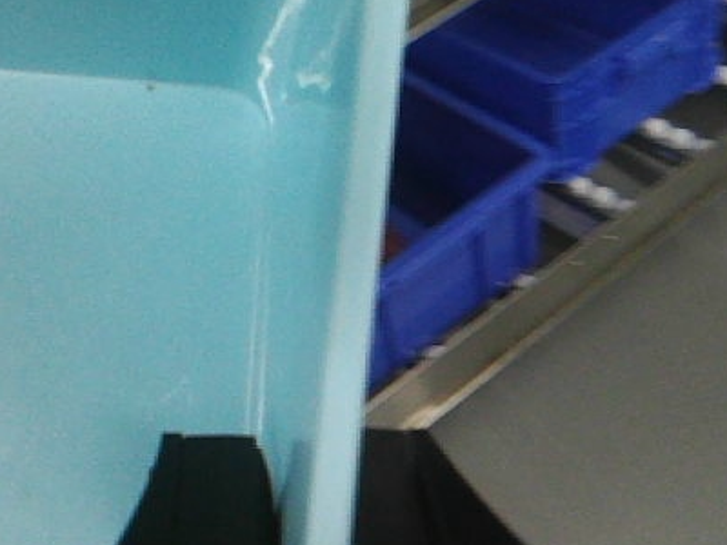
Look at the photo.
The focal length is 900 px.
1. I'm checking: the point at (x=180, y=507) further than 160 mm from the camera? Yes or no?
No
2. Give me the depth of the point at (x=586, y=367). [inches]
It's 48.2 in away.
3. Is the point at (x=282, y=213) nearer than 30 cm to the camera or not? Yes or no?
Yes
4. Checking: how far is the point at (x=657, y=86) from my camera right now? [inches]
47.0 in or so.
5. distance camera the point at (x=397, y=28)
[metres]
Somewhere near 0.114 m.
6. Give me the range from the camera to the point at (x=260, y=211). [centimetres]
That's 18.1 cm.
